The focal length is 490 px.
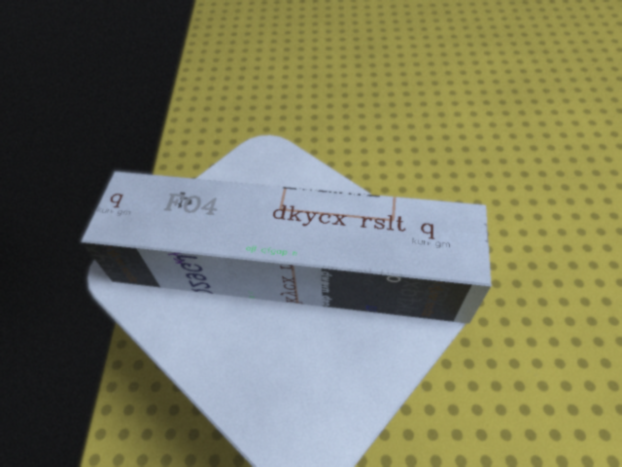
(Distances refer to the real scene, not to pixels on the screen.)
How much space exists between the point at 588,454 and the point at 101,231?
326mm

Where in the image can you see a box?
[293, 245]

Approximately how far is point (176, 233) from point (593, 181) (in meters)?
0.392

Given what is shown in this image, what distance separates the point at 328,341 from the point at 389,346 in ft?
0.092

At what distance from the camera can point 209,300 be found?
0.788 feet

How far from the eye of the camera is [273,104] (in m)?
0.516

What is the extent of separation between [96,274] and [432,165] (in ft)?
1.048

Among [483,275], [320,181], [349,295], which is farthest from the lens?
[320,181]

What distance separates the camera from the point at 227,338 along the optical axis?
0.229m

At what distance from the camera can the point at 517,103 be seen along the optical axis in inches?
19.83

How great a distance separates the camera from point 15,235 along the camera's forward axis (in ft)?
3.970

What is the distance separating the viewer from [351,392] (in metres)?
0.213

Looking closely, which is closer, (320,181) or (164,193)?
(164,193)

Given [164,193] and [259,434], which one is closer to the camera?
[259,434]

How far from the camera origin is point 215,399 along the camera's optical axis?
213 mm

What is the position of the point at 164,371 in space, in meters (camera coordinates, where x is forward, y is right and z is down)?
(0.222, -0.066, 0.062)

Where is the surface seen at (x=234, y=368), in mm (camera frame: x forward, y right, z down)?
(221, -34, 61)

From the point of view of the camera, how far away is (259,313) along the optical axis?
0.772 feet
